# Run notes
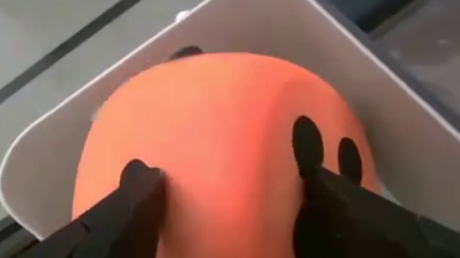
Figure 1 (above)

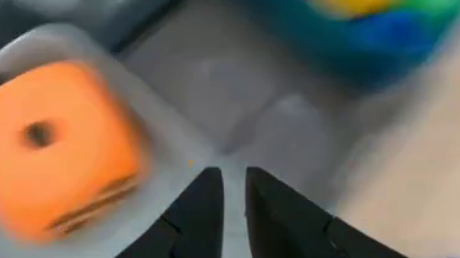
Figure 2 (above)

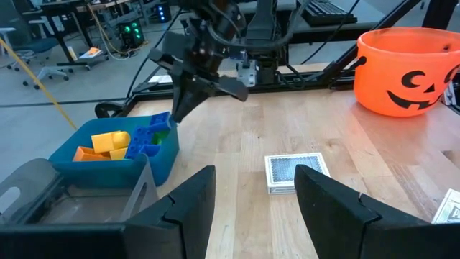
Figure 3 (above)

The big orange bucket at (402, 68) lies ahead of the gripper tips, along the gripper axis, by 30.4cm.
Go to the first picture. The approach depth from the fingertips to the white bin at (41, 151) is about 4.4cm.
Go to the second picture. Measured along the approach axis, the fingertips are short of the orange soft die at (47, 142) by 9.0cm.
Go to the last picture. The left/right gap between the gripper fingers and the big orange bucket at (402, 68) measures 27.5cm to the right.
